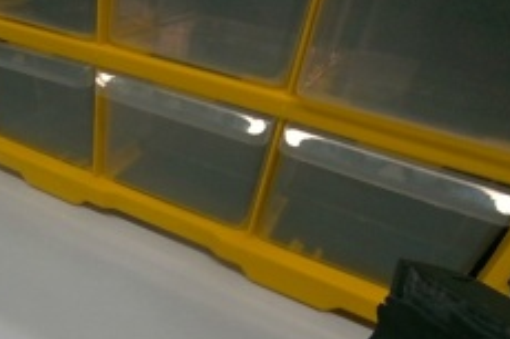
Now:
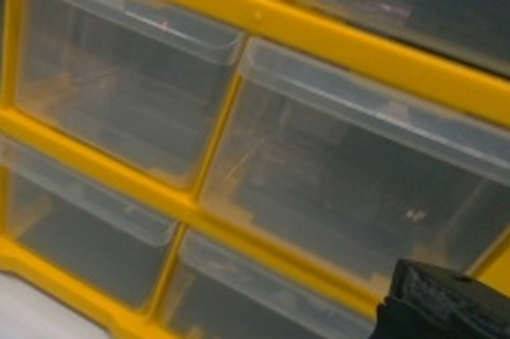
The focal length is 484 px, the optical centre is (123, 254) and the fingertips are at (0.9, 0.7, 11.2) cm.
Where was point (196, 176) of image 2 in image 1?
[290, 71]
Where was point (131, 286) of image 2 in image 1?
[230, 202]
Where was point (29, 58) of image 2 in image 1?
out of view
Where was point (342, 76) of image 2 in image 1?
out of view
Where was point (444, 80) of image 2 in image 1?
out of view
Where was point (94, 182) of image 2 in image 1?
[190, 96]
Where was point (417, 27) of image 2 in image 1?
out of view
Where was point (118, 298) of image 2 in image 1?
[218, 217]
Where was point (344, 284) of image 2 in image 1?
[456, 148]
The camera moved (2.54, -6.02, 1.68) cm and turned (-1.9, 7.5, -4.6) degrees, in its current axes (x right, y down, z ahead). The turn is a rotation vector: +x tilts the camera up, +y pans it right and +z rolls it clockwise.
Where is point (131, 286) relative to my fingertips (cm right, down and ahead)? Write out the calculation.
Match in image 1: (230, 202)
Lens distortion: small
Corrected for the turn = (230, 202) rotated by (1.9, -7.5, 4.6) degrees = (170, 193)
Shift in y = 193 - 286 = -93 px
Pixels from centre = 193 - 254 = -61 px
Depth = (focal length · move down - pixels from centre · move ahead) / shift = (484 · (-6.02) - (-61) · 1.68) / (-93) = (-2913.68 - (-102.48)) / (-93) = -2811.2 / (-93) = 30.2 cm
Right of the camera = (x - centre x) · depth / focal length = (131 - 123) · 30.2 / 484 = 0.5 cm
Down from the camera = (y - centre y) · depth / focal length = (286 - 254) · 30.2 / 484 = 2.0 cm
Offset = (right, down, depth) - fingertips = (0.5, 2.0, 30.2) - (0.9, 0.7, 11.2) = (-0.4, 1.3, 19.0) cm
Between the fingers? no
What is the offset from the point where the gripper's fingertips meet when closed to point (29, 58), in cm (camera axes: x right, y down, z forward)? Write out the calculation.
Match in image 1: out of view, so can't triangulate
Estimated depth ≈ 25.2 cm
Right of the camera = (x - centre x) · depth / focal length = (29 - 123) · 25.2 / 484 = -4.9 cm
Down from the camera = (y - centre y) · depth / focal length = (58 - 254) · 25.2 / 484 = -10.2 cm
Offset = (right, down, depth) - fingertips = (-4.9, -10.2, 25.2) - (0.9, 0.7, 11.2) = (-5.8, -10.9, 14.0) cm
Between the fingers? no
